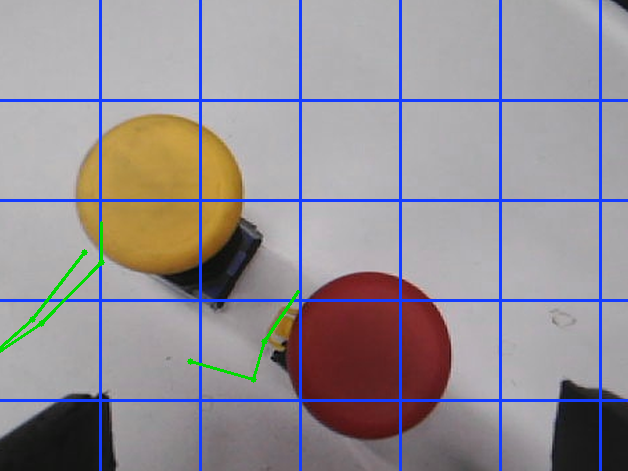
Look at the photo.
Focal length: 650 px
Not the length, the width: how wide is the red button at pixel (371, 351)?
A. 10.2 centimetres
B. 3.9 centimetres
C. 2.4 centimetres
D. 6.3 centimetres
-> B. 3.9 centimetres
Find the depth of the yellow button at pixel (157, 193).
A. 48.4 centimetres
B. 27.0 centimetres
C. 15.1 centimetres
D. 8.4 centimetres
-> C. 15.1 centimetres
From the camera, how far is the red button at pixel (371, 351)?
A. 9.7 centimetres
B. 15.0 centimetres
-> B. 15.0 centimetres
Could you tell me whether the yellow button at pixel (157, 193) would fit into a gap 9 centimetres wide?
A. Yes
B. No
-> A. Yes
